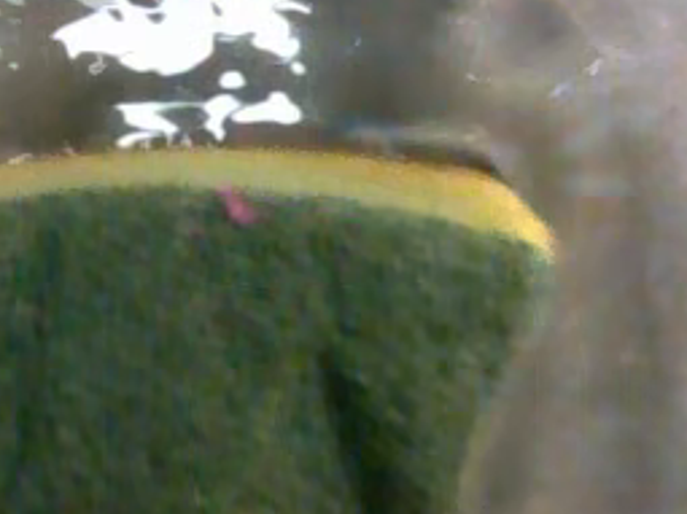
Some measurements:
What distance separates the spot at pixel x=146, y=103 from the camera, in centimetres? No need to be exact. approx. 8 cm
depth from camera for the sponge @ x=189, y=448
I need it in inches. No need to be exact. approx. 3 in
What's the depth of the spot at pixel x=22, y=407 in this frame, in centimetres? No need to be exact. approx. 7 cm
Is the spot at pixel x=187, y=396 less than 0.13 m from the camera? yes
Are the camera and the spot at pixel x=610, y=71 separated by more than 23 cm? no
